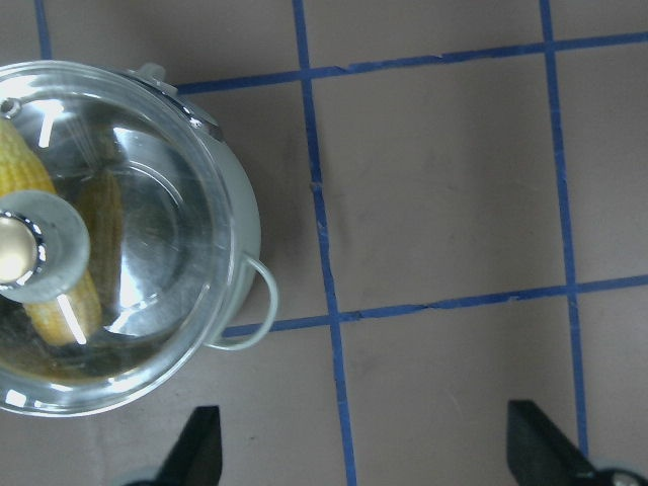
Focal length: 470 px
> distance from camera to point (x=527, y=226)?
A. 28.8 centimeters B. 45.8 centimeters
B
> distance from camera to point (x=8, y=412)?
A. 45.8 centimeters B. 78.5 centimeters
A
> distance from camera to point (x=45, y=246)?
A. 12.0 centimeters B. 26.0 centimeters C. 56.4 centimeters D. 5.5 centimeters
B
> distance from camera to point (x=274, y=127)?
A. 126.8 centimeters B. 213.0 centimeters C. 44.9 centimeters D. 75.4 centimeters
C
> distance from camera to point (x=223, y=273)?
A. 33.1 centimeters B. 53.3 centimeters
A
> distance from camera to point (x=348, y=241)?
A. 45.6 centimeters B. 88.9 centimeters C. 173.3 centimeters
A
